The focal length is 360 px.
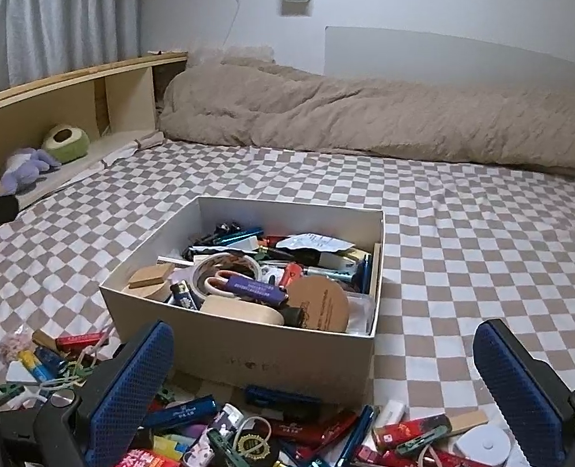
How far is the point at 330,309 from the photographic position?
1.125 feet

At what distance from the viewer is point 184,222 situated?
1.803 ft

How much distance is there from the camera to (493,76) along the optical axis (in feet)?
3.573

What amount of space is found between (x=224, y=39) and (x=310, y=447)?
148.6 centimetres

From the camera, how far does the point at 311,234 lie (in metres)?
0.518

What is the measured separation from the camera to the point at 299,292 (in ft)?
1.233

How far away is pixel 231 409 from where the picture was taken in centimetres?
31.8

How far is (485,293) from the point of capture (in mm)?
489

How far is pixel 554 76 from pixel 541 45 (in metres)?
0.135

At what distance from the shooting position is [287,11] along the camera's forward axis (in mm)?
1211

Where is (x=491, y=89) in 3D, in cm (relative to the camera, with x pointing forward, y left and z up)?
(105.3, -72.6, 52.2)

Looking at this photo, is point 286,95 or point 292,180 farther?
point 286,95

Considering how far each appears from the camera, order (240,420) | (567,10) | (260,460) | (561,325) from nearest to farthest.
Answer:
(260,460) < (240,420) < (561,325) < (567,10)

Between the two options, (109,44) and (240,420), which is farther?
(109,44)

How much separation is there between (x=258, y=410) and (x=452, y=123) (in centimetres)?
95.0

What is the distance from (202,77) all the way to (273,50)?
1.092 ft

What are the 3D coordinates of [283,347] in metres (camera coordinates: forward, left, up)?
(0.321, 0.005, -0.107)

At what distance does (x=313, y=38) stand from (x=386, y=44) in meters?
0.287

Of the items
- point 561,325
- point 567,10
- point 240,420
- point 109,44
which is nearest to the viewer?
point 240,420

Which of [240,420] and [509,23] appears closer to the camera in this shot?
[240,420]

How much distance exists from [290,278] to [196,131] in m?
0.890

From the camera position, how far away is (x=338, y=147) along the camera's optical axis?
42.64 inches

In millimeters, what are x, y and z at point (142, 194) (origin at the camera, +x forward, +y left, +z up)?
(841, 367, 95)
